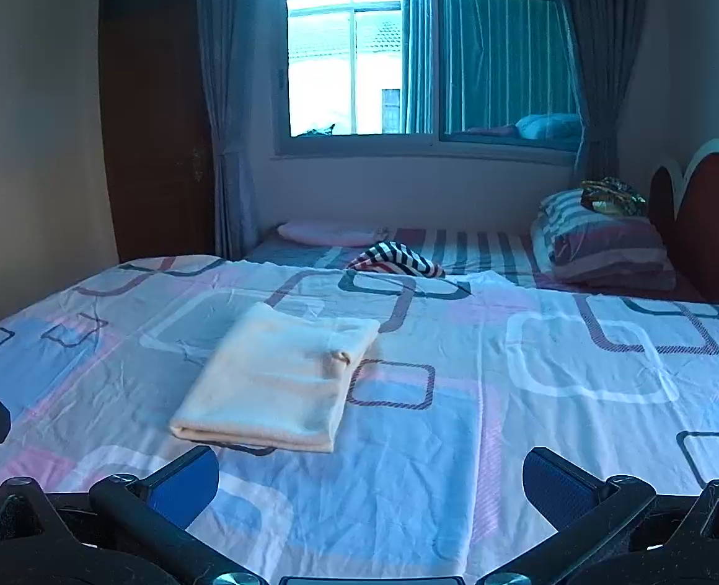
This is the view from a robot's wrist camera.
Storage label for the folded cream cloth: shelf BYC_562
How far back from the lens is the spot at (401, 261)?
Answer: Approx. 1.39 m
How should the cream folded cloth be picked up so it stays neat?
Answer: Grip the folded layers together and lift gently.
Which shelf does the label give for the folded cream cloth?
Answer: The label gives shelf BYC_562 for the folded cream cloth.
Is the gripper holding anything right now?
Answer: No, the gripper's jaws are open and empty.
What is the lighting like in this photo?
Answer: Dim room, bright window, bluish tint.
